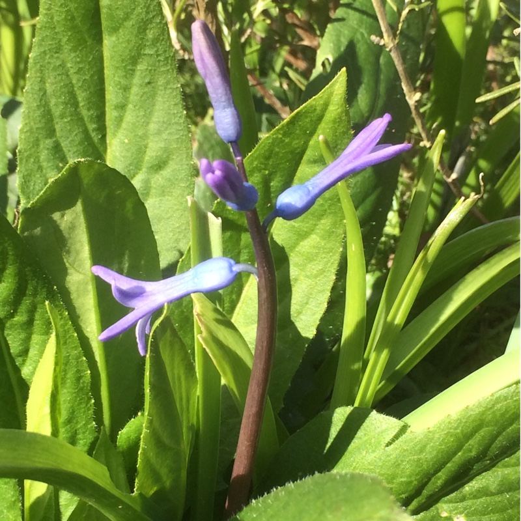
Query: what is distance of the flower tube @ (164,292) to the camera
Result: Maybe 15.0 cm.
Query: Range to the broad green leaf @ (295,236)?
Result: 20.9 cm from the camera.
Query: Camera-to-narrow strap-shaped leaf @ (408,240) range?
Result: Approximately 20.3 cm.
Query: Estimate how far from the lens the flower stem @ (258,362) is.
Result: Around 15.5 cm.
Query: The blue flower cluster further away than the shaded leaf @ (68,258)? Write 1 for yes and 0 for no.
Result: 0
